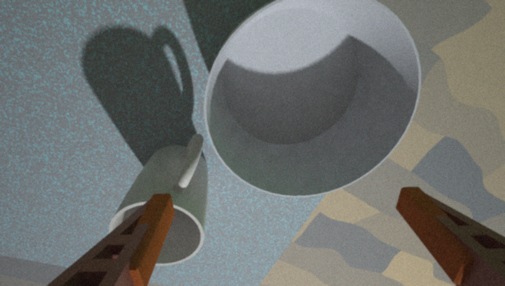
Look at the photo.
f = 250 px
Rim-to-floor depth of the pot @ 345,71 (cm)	7.7
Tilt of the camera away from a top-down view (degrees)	29
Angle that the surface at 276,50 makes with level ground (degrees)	0
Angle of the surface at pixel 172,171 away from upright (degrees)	2
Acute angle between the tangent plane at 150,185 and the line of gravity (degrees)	1
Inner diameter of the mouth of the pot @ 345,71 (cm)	15.7
